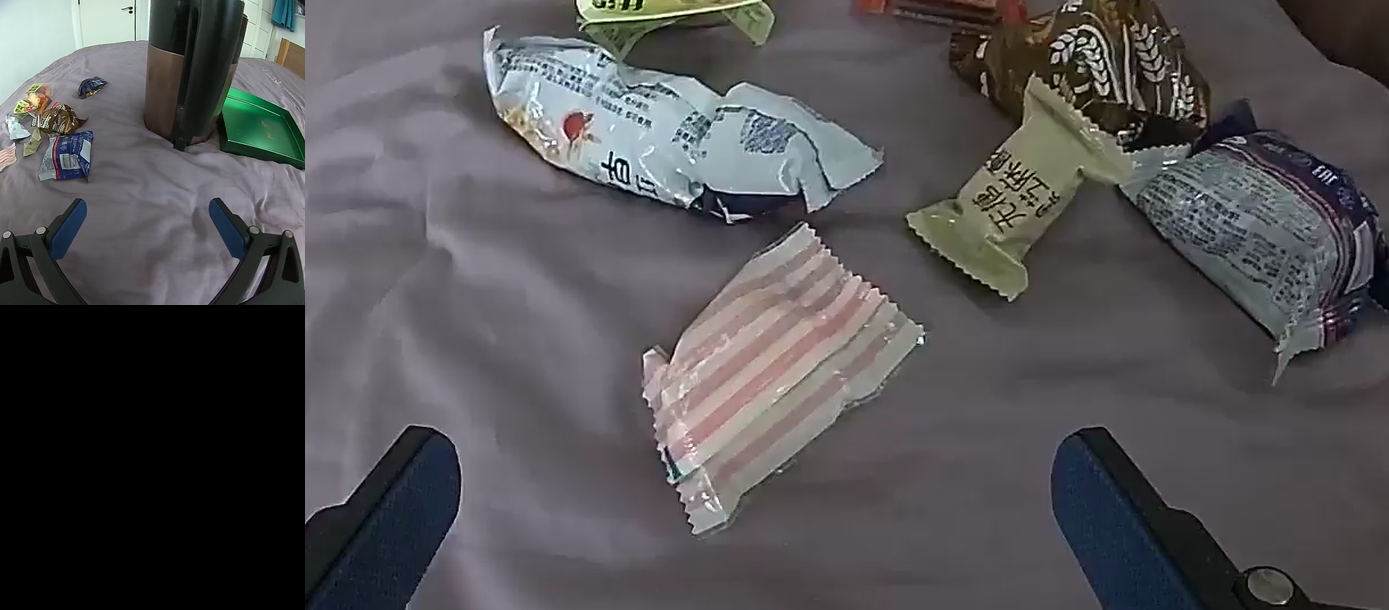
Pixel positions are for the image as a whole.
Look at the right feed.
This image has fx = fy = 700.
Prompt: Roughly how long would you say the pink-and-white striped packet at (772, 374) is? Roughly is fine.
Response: 7 cm

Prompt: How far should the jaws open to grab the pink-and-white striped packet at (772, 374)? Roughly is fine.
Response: 4 cm

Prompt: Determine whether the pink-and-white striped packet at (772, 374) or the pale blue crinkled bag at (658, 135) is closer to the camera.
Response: the pink-and-white striped packet

